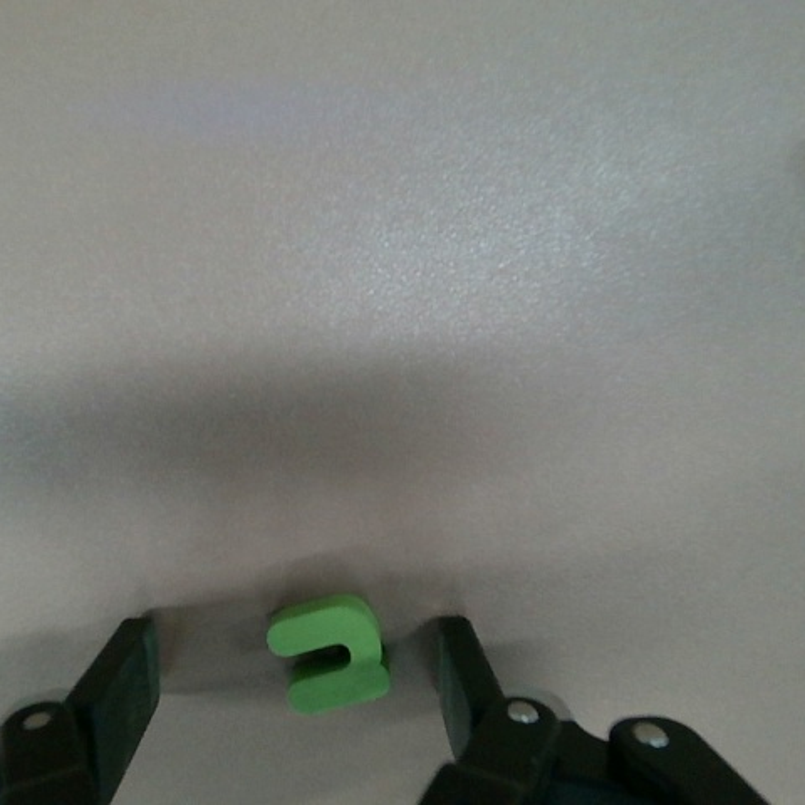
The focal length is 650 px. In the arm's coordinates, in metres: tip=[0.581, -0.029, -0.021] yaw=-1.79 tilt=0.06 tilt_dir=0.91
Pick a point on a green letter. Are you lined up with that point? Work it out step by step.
Green letter: pixel (361, 626)
Where the gripper would land: (295, 641)
Error right in the picture ≈ 0.017 m
Error up in the picture ≈ 0.013 m
Picture right, in the arm's axes = (cos(yaw), sin(yaw)) = (cos(-1.79), sin(-1.79)) = (-0.217, -0.976)
Picture up, in the arm's axes = (-sin(yaw), cos(yaw)) = (0.976, -0.217)
Move = error right × picture right + error up × picture up = 0.017 × (-0.217, -0.976) + 0.013 × (0.976, -0.217) = (0.009, -0.019) m
New position = tip + move = (0.581, -0.029) + (0.009, -0.019) = (0.590, -0.048) m
Distance to move = √(0.009² + (-0.019)²) = 0.021 m
Lined up (within 0.02 m)? 0.021 ≥ 0.02, so no
